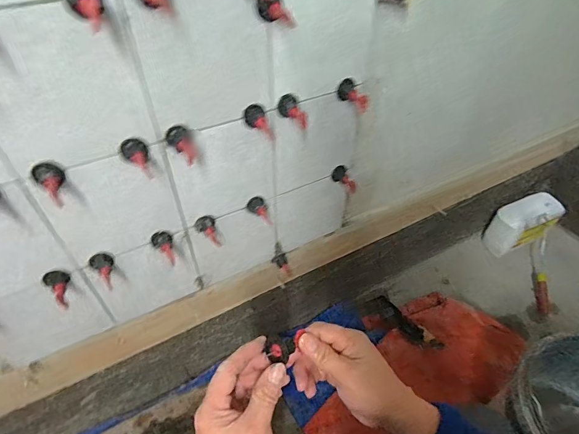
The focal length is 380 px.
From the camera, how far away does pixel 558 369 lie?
0.808 metres

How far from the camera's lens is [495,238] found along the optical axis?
124.7 centimetres

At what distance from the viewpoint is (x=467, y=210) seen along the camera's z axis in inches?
47.63

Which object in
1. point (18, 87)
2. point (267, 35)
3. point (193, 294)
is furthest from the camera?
point (193, 294)

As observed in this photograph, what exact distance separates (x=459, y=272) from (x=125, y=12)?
4.095ft

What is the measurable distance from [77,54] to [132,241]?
251 mm

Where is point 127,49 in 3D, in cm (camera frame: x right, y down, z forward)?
(-15.7, -16.0, 39.9)

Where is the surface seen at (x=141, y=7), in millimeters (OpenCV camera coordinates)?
(-137, -192, 385)

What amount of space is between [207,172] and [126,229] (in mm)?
136

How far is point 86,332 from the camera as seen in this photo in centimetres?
59.8

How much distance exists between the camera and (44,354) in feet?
1.905

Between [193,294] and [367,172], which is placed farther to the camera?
[367,172]

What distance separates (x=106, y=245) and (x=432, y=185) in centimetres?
70.2

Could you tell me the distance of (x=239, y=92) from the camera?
488mm

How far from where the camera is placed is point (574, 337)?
0.763m

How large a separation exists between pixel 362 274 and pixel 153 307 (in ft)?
2.183

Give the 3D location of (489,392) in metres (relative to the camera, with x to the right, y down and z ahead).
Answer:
(0.508, 0.447, 0.911)

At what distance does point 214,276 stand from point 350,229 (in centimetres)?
30.1

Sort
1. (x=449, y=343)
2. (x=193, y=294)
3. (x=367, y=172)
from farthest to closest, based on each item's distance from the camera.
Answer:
(x=449, y=343) > (x=367, y=172) > (x=193, y=294)

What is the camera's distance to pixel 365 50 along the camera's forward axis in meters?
0.548

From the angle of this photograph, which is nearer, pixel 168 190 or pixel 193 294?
pixel 168 190

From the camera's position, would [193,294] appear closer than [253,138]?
No

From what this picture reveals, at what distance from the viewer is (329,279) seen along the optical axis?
37.34 inches
